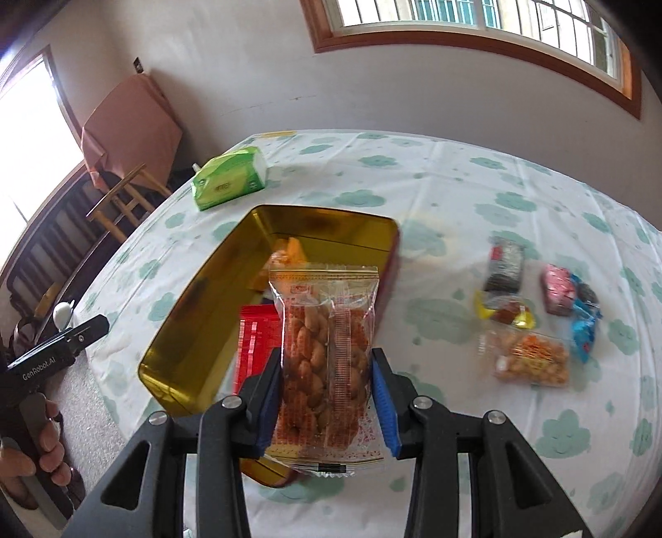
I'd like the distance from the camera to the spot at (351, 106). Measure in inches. 40.0 inches
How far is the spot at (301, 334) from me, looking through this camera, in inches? 4.4 inches
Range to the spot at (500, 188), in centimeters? 29.9 centimeters
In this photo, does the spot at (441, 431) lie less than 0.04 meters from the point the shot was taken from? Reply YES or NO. NO
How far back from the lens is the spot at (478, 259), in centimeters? 23.7 centimeters
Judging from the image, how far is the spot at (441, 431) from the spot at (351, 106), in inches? 52.3 inches
